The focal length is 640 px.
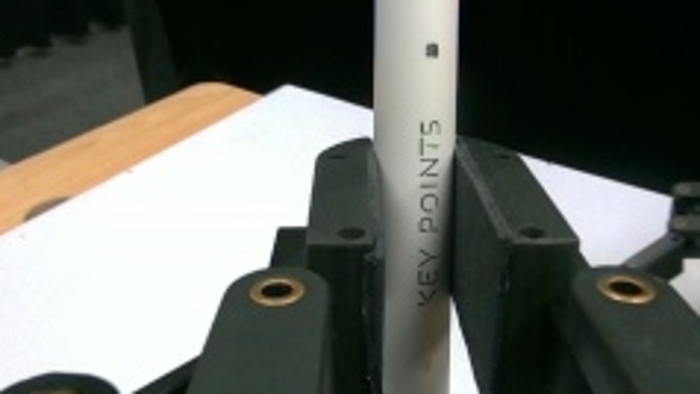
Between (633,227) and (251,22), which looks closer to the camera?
(633,227)

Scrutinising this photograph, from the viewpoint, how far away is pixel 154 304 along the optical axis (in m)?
0.356

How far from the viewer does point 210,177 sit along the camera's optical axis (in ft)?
1.531

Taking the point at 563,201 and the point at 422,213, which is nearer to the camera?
the point at 422,213

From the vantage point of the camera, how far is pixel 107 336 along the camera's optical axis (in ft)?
1.087

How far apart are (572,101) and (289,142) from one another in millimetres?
428

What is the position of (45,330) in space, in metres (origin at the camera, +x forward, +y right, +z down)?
(0.332, -0.159, 0.070)

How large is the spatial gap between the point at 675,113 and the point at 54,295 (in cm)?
66.6

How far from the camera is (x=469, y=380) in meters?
0.319

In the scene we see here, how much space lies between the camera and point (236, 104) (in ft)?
2.016

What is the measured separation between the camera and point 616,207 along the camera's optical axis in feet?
1.513

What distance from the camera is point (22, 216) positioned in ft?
1.445

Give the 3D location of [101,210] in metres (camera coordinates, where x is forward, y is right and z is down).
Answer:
(0.425, -0.164, 0.009)

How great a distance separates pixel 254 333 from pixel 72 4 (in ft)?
8.601

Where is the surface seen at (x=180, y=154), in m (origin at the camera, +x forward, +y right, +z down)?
(0.492, -0.129, -0.032)

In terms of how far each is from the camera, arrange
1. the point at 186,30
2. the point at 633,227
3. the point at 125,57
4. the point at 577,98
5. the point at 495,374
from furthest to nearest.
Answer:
the point at 125,57, the point at 186,30, the point at 577,98, the point at 633,227, the point at 495,374

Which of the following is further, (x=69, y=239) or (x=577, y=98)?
(x=577, y=98)

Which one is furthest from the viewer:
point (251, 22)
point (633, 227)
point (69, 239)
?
point (251, 22)

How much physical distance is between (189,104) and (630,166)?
0.522m

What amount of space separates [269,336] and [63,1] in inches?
102.28

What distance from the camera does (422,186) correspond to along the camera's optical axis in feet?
0.323

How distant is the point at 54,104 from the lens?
1.972m
